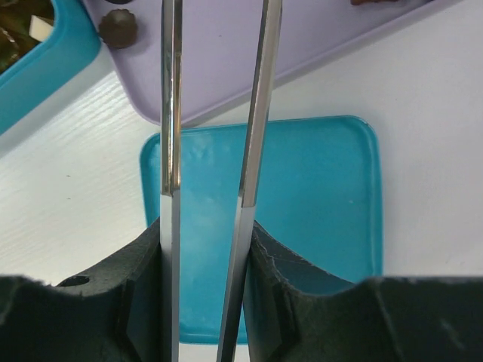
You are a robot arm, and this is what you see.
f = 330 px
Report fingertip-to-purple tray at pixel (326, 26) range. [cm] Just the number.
18.4
